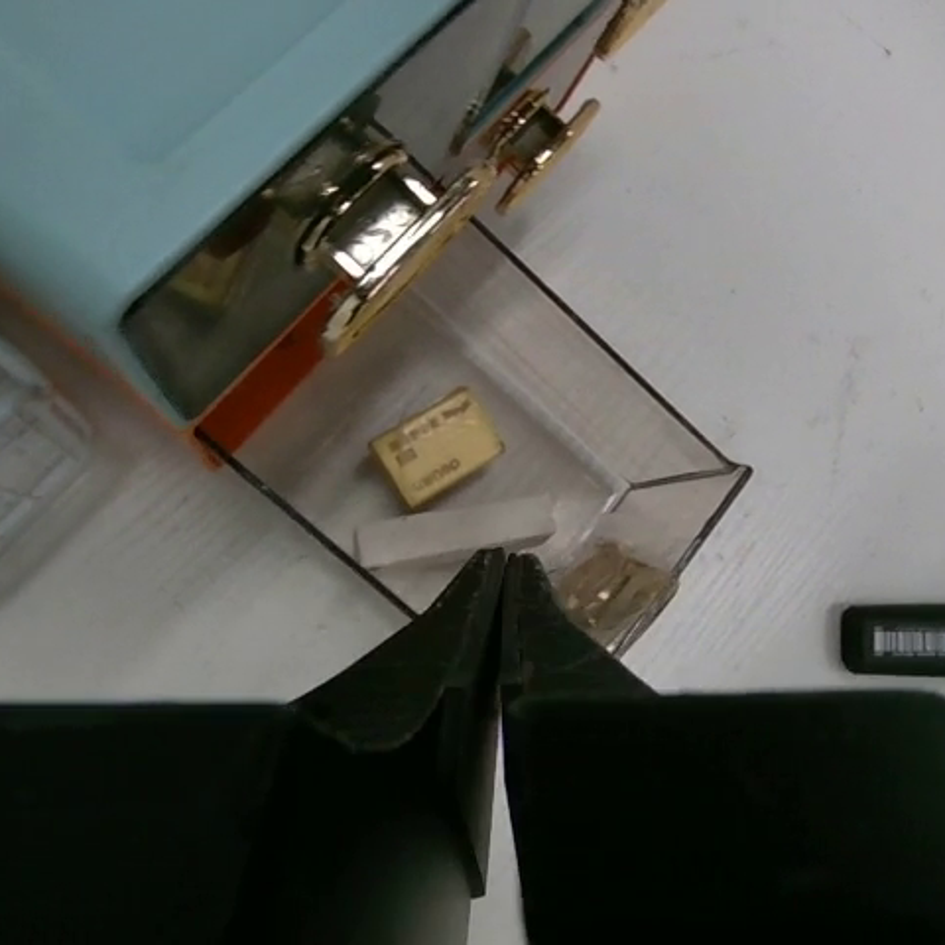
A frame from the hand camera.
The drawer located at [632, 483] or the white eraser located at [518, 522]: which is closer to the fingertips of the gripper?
white eraser
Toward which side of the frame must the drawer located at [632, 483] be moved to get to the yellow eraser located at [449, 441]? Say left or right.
left
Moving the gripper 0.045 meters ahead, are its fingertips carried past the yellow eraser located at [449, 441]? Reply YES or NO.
NO
